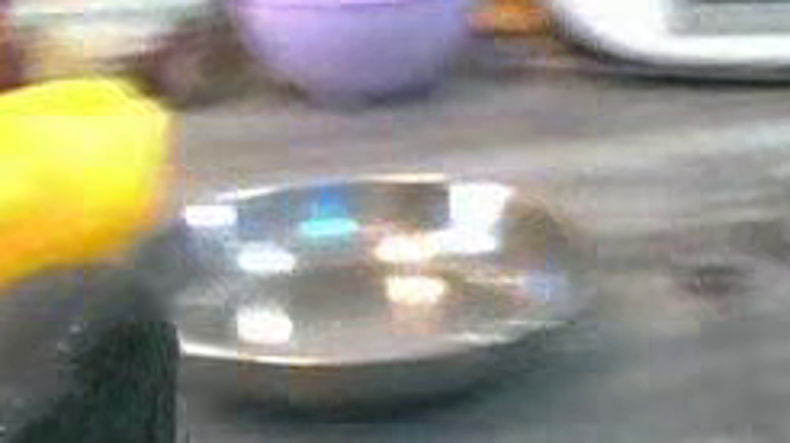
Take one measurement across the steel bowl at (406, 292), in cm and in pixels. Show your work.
Actual size ≈ 14.2 cm
Edges: (178, 292), (586, 292)
Apparent size = 586 - 178 = 408 px
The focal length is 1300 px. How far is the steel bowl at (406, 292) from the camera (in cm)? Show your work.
Depth = focal length · actual size / apparent size = 1300 · 14.2 / 408 = 45.2 cm
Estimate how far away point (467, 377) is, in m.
0.392
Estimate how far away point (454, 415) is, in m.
0.397
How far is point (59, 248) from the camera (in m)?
0.455
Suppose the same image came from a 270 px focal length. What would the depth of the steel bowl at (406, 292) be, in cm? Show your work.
Depth = focal length · actual size / apparent size = 270 · 14.2 / 408 = 9.4 cm
